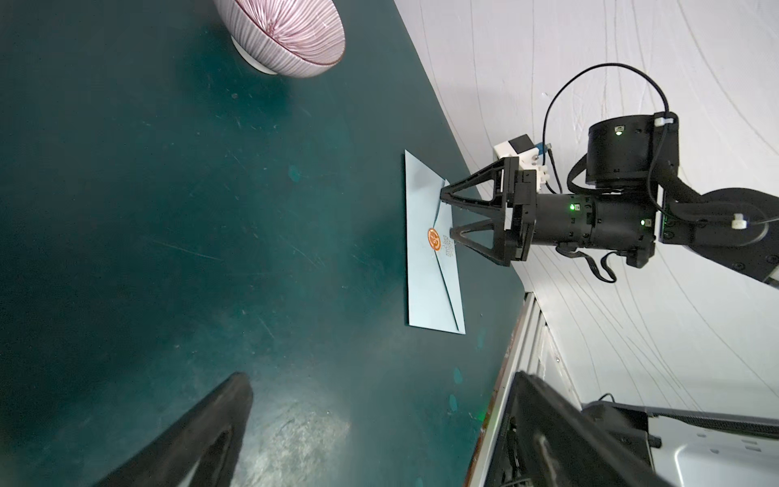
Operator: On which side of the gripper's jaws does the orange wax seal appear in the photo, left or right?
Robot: right
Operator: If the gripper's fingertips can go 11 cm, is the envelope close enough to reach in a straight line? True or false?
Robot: False
